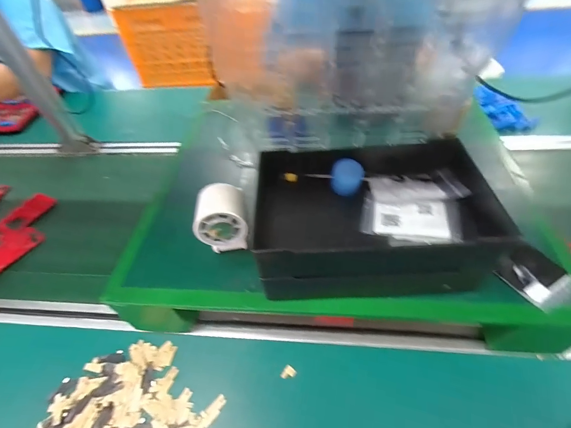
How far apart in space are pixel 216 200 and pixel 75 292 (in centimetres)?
48.7

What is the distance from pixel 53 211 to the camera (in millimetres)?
627

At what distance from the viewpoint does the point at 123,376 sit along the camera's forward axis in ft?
1.405

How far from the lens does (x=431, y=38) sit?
0.975 meters

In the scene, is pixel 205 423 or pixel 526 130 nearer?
pixel 205 423

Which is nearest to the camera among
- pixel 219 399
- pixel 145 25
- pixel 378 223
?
pixel 378 223

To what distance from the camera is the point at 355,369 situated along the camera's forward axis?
57.1cm

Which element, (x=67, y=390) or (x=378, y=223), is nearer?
(x=378, y=223)

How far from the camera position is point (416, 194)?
38.9cm

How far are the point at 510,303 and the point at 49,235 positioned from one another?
0.773 m

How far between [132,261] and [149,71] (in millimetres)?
1534

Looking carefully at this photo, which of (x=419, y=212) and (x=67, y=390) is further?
(x=67, y=390)

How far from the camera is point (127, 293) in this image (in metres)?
0.405

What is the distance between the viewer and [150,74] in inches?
64.62

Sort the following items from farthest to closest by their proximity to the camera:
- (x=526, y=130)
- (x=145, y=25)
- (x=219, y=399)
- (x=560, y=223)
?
1. (x=145, y=25)
2. (x=560, y=223)
3. (x=526, y=130)
4. (x=219, y=399)

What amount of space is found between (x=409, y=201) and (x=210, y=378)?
1.565 ft

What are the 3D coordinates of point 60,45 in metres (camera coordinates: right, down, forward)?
(-0.671, -0.504, 0.919)

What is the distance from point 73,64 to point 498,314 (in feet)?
4.171

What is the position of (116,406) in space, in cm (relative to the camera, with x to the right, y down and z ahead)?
(-22.5, 25.7, 41.0)

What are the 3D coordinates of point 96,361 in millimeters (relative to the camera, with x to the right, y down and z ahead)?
(-275, 214, 447)

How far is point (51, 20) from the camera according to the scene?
2.970ft

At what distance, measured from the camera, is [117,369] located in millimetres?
436

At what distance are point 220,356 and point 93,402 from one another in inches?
8.78
